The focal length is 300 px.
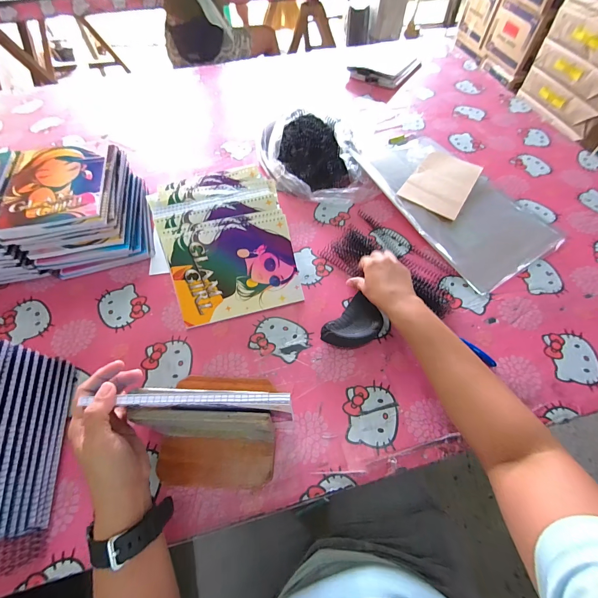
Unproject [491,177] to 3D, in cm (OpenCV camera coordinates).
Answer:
(44.2, -27.8, 68.6)

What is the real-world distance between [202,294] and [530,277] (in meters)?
0.564

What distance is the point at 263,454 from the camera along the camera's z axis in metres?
0.387

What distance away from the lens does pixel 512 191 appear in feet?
2.152

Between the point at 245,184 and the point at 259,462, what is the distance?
1.447 ft

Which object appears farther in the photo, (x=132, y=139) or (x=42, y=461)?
(x=132, y=139)

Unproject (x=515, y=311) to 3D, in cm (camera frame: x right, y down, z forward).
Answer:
(35.3, 2.0, 48.9)

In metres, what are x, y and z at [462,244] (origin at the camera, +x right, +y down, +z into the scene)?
(0.309, -0.102, 0.567)

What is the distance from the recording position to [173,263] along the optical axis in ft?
1.544

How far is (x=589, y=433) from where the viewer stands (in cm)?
117.7

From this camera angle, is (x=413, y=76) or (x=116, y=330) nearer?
(x=116, y=330)

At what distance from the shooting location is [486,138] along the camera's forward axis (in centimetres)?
74.6

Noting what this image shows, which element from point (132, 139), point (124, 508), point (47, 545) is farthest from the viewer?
point (132, 139)

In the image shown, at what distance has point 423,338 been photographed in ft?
1.237

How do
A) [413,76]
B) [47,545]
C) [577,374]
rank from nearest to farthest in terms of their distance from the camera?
[47,545] → [577,374] → [413,76]

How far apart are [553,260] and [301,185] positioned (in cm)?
49.1

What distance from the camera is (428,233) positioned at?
1.873ft

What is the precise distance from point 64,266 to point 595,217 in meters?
1.018

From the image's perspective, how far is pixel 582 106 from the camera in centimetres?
152.9

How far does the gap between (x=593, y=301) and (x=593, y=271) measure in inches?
2.75

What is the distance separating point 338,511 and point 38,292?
634 millimetres

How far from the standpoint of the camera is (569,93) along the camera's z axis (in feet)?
5.154
